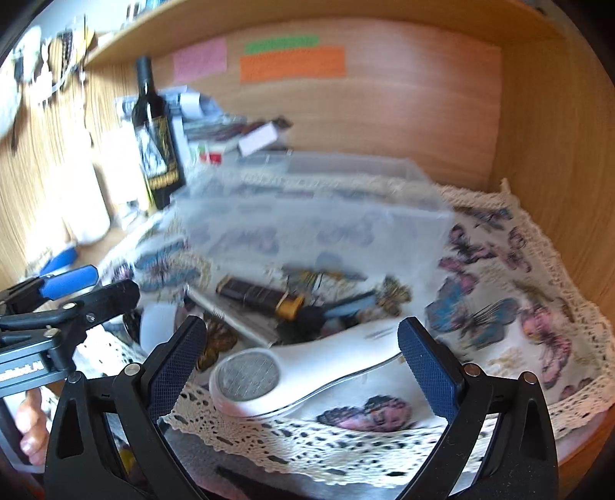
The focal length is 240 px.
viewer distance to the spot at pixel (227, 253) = 23 cm
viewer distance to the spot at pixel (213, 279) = 22 cm
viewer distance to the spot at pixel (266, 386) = 11 cm
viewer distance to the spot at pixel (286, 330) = 17 cm
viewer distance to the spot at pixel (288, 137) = 43 cm
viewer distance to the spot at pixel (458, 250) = 24 cm
